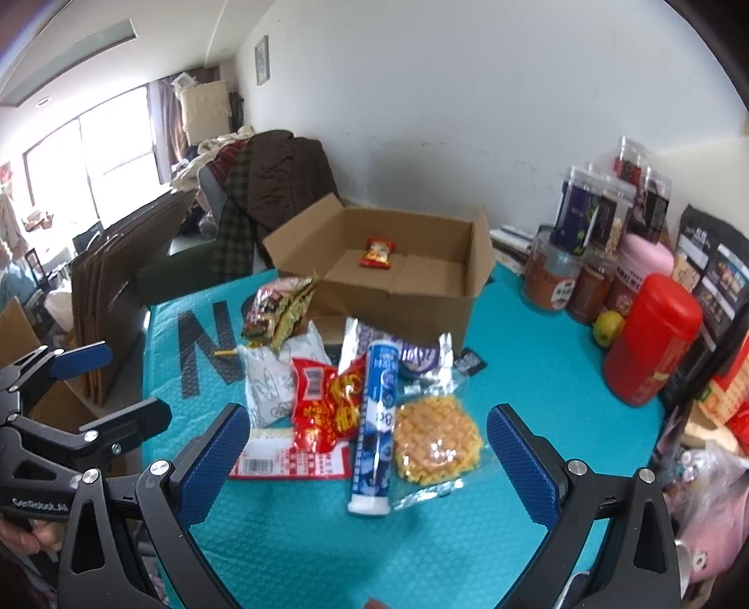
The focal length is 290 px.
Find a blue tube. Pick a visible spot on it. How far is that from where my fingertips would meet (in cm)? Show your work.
Where the fingertips would meet: at (371, 399), depth: about 12.9 cm
Blue tube: at (377, 422), depth: about 21.5 cm
Ahead = object depth - fingertip depth = 21.5 - 12.9 = 8.6 cm
Right of the fingertips: about 0.5 cm
Down from the fingertips: about 4.3 cm
Distance = sqrt(ahead^2 + right^2 + down^2) = sqrt(8.6^2 + 0.5^2 + 4.3^2) = 9.6 cm
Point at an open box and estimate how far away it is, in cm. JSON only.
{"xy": [398, 281], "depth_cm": 45.4}
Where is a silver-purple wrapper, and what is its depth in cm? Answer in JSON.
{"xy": [407, 356], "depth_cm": 28.1}
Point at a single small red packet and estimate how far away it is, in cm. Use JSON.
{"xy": [377, 252], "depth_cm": 48.5}
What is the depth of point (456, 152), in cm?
62.7
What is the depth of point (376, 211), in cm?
48.6
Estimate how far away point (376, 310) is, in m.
0.316
